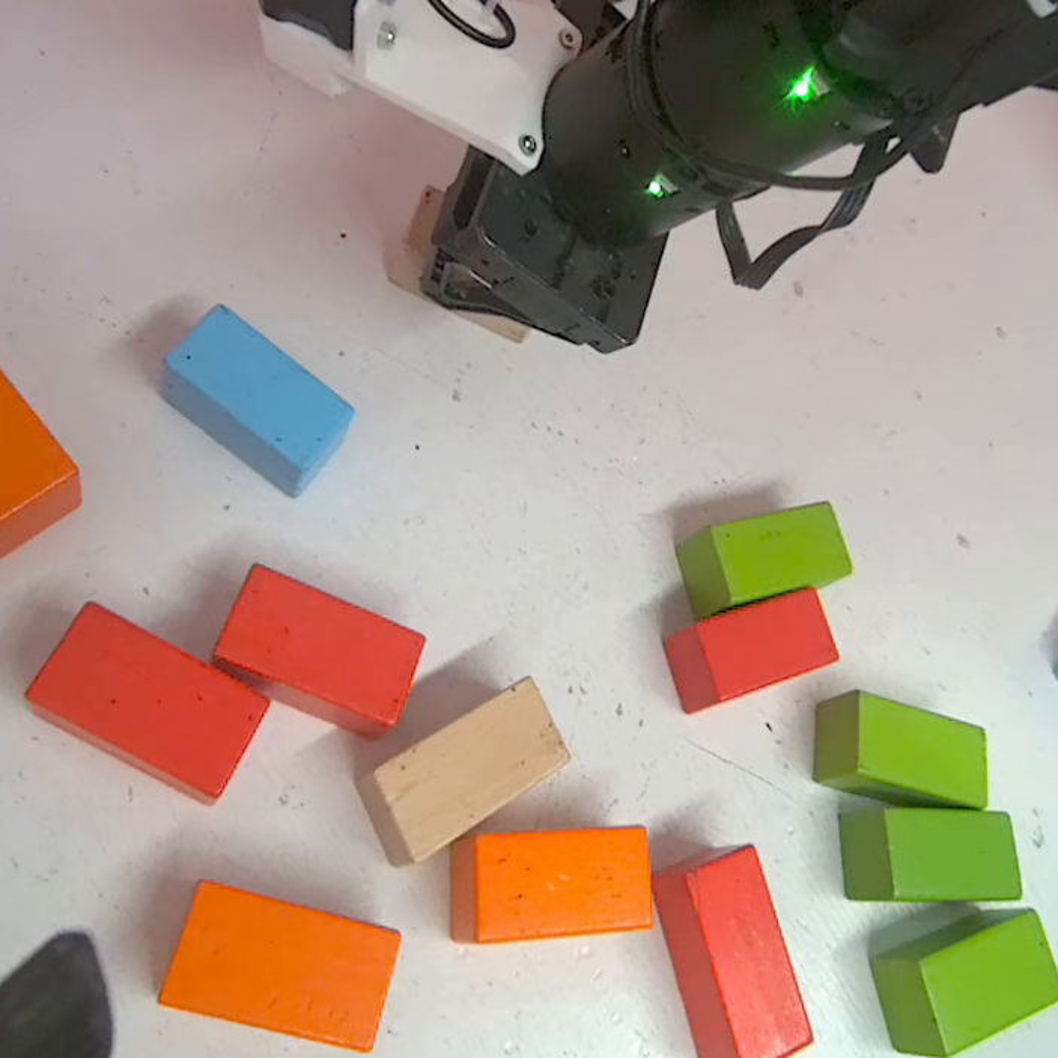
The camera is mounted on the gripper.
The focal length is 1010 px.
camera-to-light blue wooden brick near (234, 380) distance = 33.9 centimetres
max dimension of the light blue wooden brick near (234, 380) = 6.1 centimetres
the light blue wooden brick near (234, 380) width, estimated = 3.5 centimetres
